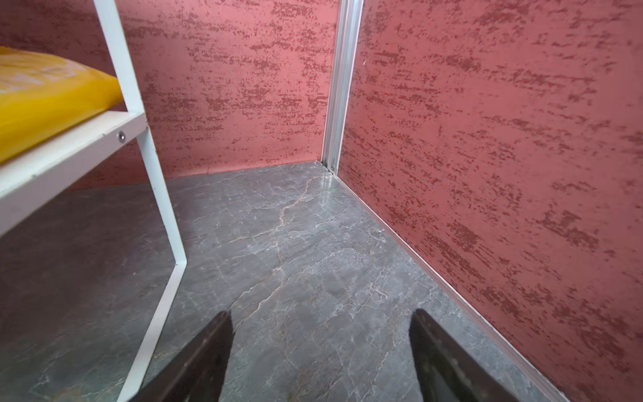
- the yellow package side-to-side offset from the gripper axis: 15.8 cm to the left
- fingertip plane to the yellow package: 8.2 cm
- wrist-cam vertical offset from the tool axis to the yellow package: 8.0 cm up
